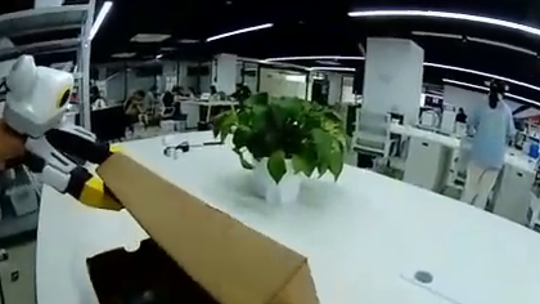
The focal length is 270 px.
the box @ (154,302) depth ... 33 cm.
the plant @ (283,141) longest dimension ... 37 cm.
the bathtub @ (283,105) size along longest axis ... No bathtub visible.
